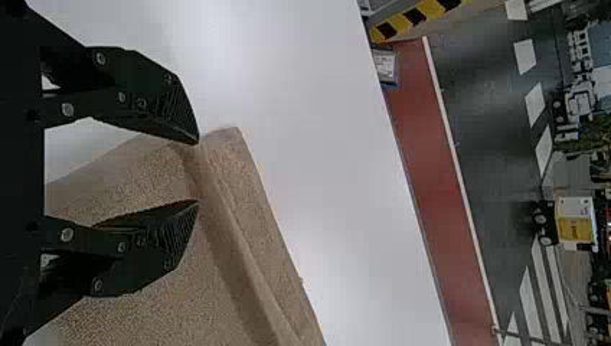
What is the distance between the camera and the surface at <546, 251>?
I'd say 506 centimeters.
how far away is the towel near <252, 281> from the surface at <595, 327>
Estimated: 892 centimeters.
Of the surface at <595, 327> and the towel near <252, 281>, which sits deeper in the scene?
The surface at <595, 327> is farther.
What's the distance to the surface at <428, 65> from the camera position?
That's 267 centimeters.
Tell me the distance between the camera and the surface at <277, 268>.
About 31 centimeters.
